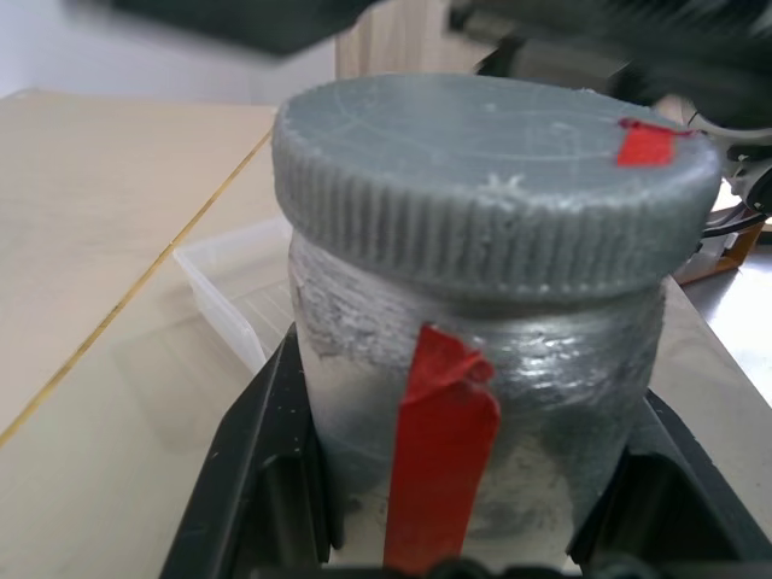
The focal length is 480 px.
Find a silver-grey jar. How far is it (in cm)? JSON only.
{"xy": [513, 216], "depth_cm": 4.7}
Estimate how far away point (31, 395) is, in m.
0.252
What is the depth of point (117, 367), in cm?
26.9
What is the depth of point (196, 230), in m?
0.397
